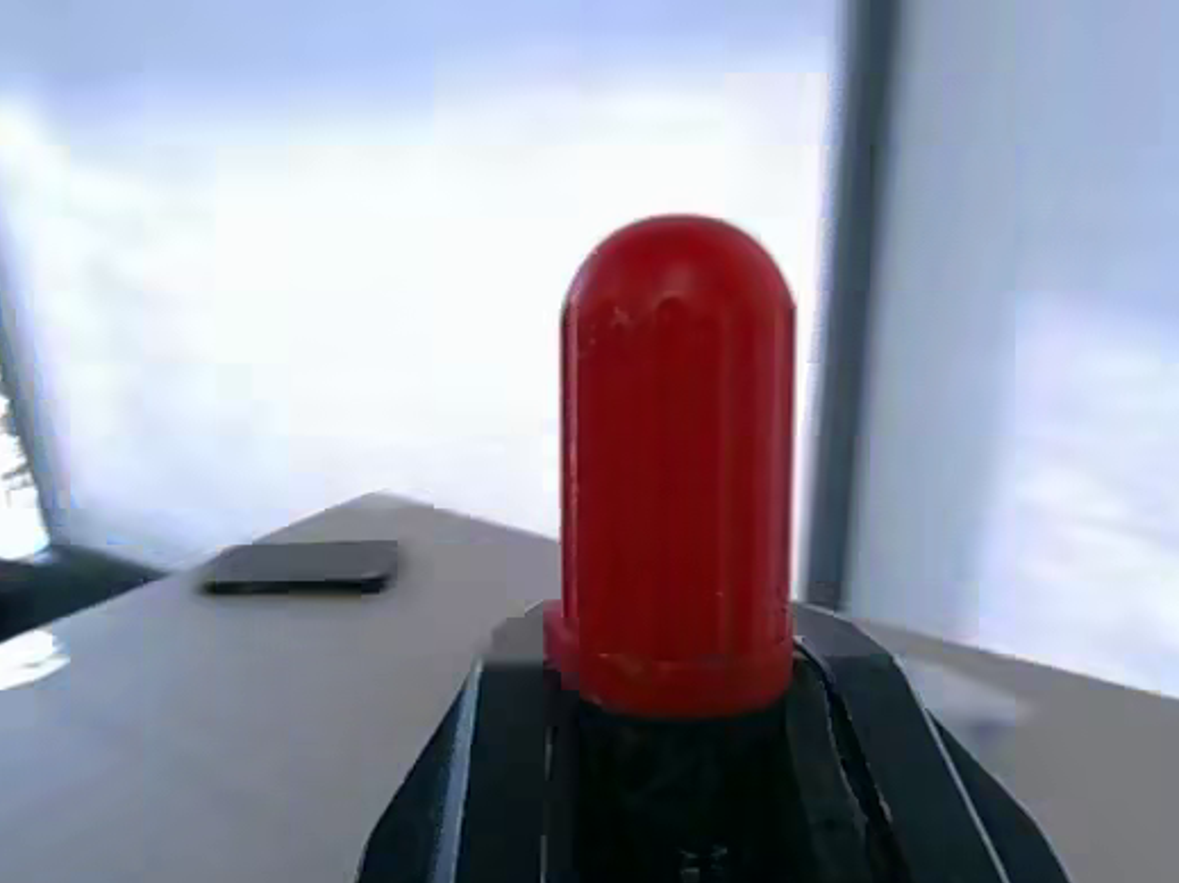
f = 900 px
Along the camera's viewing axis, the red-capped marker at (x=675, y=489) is 6 centimetres out.
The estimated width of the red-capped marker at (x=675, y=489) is 2 centimetres.
